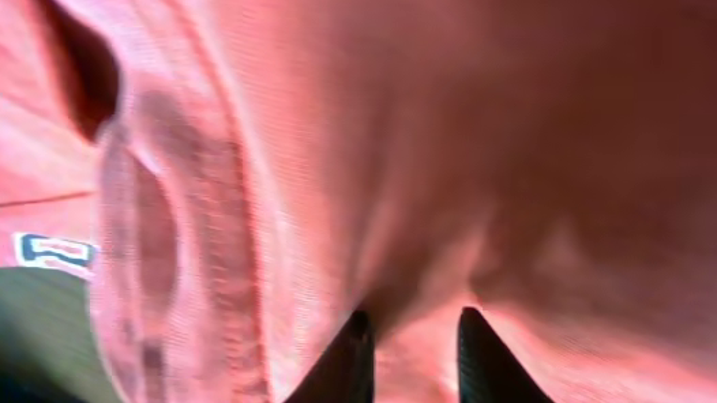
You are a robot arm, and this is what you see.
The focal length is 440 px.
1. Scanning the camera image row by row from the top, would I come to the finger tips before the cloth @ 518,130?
No.
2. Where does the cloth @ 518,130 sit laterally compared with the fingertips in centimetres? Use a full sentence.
The lateral move that lines the hand up with the cloth @ 518,130 is 2.2 cm to the right.
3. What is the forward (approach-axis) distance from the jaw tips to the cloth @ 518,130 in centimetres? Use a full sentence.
The axial distance from the jaws to the cloth @ 518,130 is 1.5 cm.
